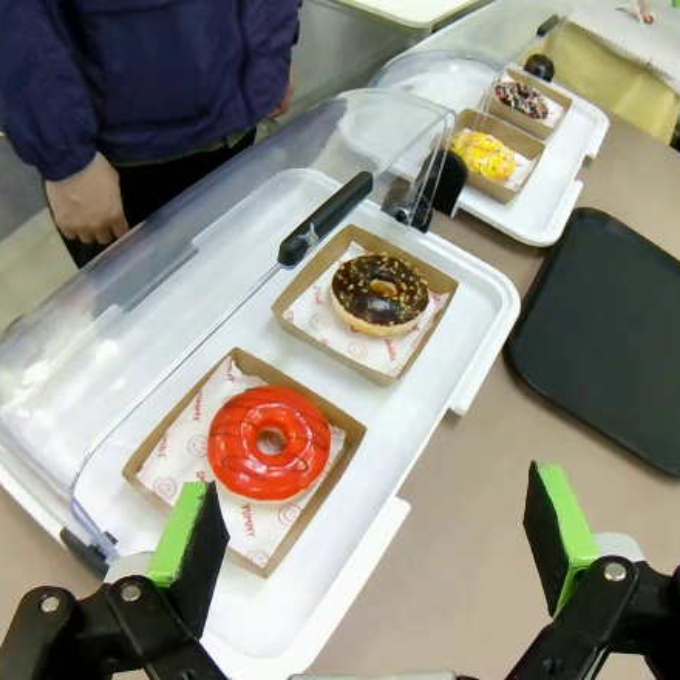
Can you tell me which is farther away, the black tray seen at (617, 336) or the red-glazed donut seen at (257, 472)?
The black tray.
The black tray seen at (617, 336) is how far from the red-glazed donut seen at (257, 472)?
436 mm.
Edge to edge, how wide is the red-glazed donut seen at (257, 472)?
91 mm.
